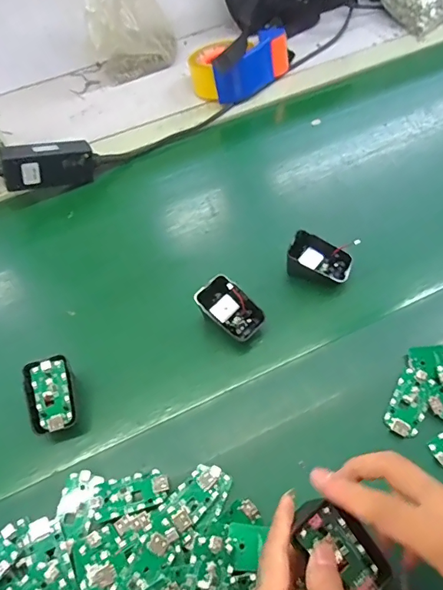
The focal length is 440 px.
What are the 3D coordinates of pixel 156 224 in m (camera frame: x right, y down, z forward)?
(-0.111, -0.121, 0.763)

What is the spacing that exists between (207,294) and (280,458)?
0.556ft

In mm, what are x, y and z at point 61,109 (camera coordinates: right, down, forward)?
(-265, -307, 734)

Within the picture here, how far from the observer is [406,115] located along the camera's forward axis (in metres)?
0.66

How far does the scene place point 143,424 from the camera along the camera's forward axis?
42.1 centimetres

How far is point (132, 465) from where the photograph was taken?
0.39 metres

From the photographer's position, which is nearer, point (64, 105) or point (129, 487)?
point (129, 487)

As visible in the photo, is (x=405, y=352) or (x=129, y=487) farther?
(x=405, y=352)

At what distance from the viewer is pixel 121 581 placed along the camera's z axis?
1.065 ft

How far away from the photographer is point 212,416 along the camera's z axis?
0.41m

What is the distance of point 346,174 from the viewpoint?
603 mm

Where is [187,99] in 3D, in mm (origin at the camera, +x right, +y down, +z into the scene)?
(-55, -318, 723)

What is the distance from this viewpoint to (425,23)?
768mm

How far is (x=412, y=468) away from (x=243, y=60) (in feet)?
1.99

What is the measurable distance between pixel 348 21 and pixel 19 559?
0.94 meters

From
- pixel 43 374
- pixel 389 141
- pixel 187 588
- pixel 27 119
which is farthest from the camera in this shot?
pixel 27 119

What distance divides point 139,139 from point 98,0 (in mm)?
215

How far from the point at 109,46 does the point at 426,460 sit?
0.72m

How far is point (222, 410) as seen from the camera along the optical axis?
415mm

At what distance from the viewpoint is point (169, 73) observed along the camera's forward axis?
780mm

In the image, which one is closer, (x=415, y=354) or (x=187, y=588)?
(x=187, y=588)

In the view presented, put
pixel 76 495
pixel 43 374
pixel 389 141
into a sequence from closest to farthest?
pixel 76 495
pixel 43 374
pixel 389 141

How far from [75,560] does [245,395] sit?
0.19 metres
